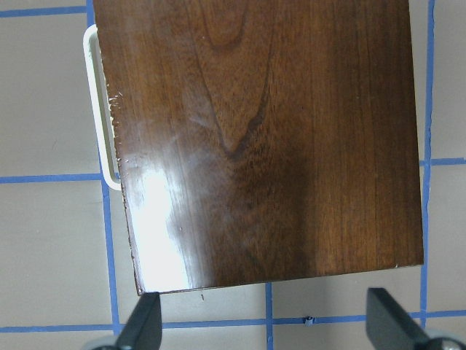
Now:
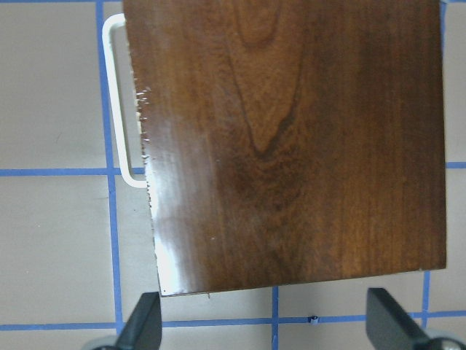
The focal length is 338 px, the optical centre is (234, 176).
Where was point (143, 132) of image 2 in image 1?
[116, 136]
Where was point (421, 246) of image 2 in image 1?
[397, 243]
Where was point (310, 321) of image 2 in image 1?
[305, 321]
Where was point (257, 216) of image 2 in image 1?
[230, 215]
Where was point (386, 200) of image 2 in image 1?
[359, 196]
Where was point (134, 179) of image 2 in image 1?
[115, 182]
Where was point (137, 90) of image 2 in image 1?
[109, 96]
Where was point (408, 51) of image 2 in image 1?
[375, 47]
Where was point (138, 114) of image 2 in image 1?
[111, 118]
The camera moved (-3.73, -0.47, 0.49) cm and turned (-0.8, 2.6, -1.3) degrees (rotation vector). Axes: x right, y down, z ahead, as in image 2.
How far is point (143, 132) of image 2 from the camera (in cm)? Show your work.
Match in image 1: (116, 136)
Lens distortion: small
Corrected for the turn = (116, 136) rotated by (0.8, -2.6, 1.3) degrees = (99, 128)
Parallax in x = 99 - 143 = -44 px
Pixels from centre = 99 - 234 = -135 px
Depth = (focal length * move right - pixels from centre * move ahead) / parallax = (338 * (-3.73) - (-135) * 0.49) / (-44) = (-1260.74 - (-66.15)) / (-44) = -1194.59 / (-44) = 27.1 cm
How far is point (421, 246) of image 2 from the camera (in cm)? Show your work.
Match in image 1: (397, 243)
Lens distortion: small
Corrected for the turn = (397, 243) rotated by (0.8, -2.6, 1.3) degrees = (377, 240)
Parallax in x = 377 - 421 = -44 px
Pixels from centre = 377 - 234 = 143 px
Depth = (focal length * move right - pixels from centre * move ahead) / parallax = (338 * (-3.73) - 143 * 0.49) / (-44) = (-1260.74 - 70.07) / (-44) = -1330.81 / (-44) = 30.2 cm
